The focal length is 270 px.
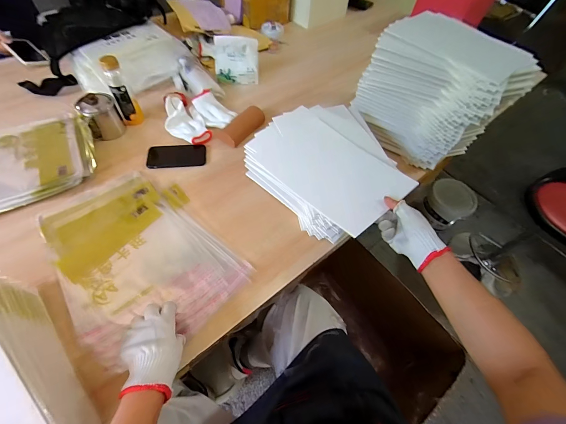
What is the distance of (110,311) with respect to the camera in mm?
486

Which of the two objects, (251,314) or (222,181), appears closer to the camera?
(251,314)

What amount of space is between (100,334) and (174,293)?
0.432ft

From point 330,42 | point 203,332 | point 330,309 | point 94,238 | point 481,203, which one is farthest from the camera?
point 481,203

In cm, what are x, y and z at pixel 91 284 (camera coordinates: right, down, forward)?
(-37.0, 14.0, 51.5)

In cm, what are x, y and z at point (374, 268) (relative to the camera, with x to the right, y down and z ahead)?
(34.8, 21.3, 101.1)

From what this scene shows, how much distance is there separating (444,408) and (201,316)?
3.809ft

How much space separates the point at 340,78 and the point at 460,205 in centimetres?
100.5

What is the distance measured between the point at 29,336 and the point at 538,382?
0.688m

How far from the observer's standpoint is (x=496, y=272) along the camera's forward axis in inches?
56.59

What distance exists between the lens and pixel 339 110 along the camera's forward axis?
69.3 cm

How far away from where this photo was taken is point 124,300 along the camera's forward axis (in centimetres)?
50.3

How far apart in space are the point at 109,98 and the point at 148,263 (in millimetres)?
459

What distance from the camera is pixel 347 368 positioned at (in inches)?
20.82

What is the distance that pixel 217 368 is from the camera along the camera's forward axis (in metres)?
0.934

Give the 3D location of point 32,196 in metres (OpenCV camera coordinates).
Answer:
(-0.560, -0.034, 0.596)

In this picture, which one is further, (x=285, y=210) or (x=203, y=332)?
(x=285, y=210)

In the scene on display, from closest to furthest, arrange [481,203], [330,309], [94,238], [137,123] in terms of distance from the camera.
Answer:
[94,238] < [330,309] < [137,123] < [481,203]

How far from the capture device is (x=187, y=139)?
0.728 metres

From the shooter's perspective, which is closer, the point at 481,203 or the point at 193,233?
the point at 193,233

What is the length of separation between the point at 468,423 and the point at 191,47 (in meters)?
1.777

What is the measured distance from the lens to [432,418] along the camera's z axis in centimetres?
107.6

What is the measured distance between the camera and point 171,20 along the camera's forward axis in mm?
972
